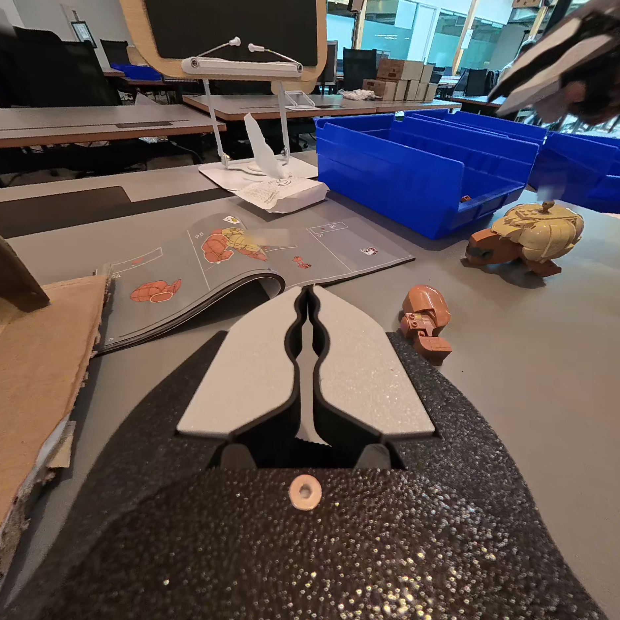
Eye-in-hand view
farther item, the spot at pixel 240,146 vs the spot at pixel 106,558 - the spot at pixel 240,146
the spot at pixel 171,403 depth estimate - 0.069 metres
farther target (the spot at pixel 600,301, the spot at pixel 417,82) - the spot at pixel 417,82
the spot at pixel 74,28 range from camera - 4.157 metres
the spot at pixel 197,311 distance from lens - 0.228 metres
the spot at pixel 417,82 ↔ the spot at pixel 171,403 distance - 3.409 metres
